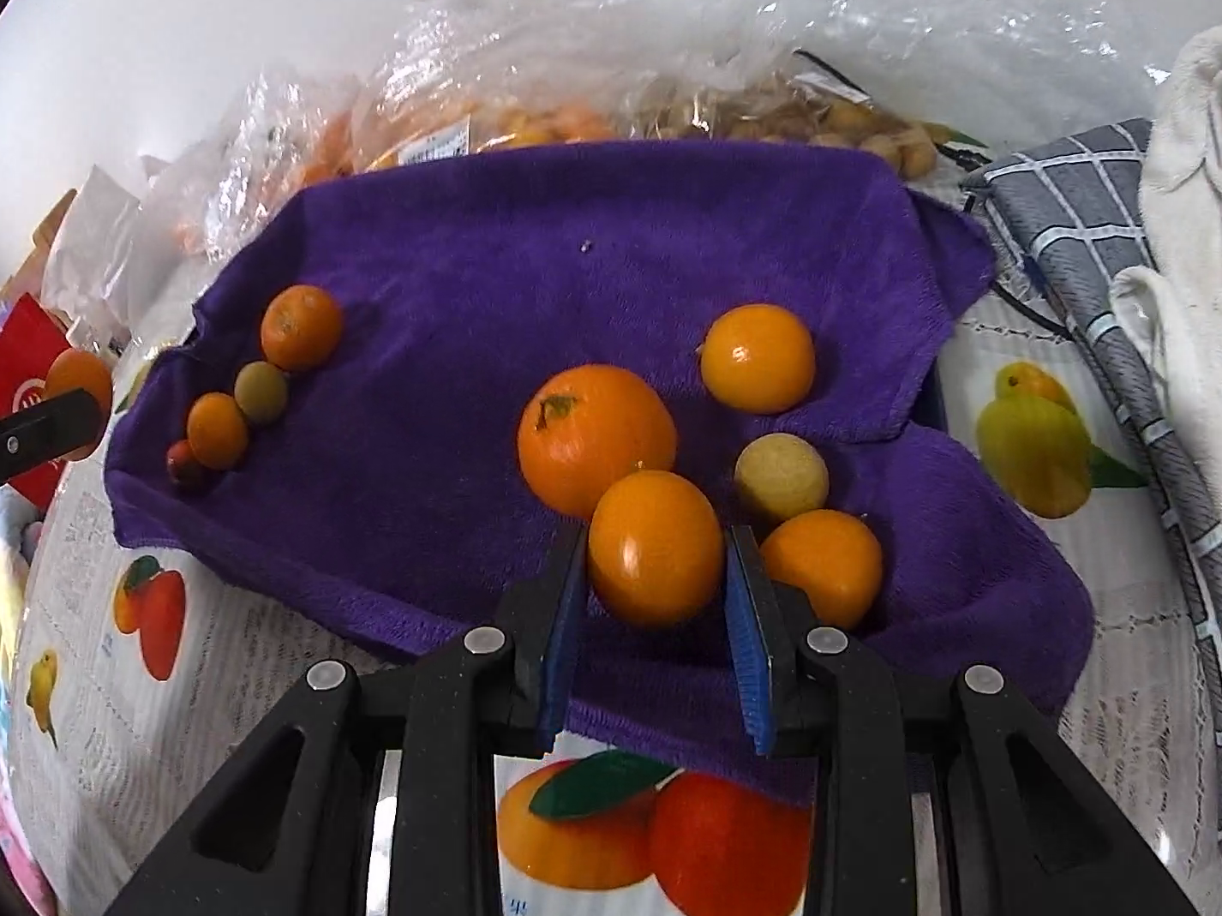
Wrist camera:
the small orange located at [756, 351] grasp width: 3.3 cm
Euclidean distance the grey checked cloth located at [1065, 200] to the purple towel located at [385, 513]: 29.3 cm
